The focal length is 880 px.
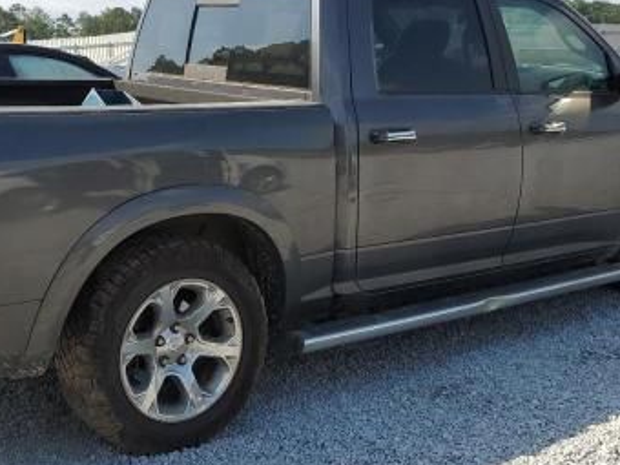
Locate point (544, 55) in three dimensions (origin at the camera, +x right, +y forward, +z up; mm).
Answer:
(1211, 4683, 920)

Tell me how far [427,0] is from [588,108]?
1122 millimetres

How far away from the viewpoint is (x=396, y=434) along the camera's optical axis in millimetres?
3641

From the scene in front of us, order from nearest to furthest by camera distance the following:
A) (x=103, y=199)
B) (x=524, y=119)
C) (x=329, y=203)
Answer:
1. (x=103, y=199)
2. (x=329, y=203)
3. (x=524, y=119)

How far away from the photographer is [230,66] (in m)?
4.29

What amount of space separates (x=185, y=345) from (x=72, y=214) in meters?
0.74

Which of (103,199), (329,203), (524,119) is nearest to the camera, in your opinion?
(103,199)

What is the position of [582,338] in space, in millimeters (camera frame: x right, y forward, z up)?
(1444, 4838, -561)

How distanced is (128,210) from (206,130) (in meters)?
0.46

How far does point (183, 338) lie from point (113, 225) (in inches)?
22.9

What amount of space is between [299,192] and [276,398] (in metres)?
0.99

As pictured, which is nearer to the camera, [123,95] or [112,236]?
[112,236]

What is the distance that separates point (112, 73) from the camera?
21.6 ft

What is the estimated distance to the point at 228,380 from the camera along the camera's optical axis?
139 inches

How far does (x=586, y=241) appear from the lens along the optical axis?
16.3 feet

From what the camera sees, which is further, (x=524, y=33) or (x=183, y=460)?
(x=524, y=33)

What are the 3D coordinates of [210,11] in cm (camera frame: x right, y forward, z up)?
(-51, 447, 113)

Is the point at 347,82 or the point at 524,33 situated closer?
the point at 347,82

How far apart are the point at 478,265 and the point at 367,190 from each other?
902mm

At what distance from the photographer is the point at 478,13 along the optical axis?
443cm

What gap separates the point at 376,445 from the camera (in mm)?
3544

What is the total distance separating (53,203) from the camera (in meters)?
2.97

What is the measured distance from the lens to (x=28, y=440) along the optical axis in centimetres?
353
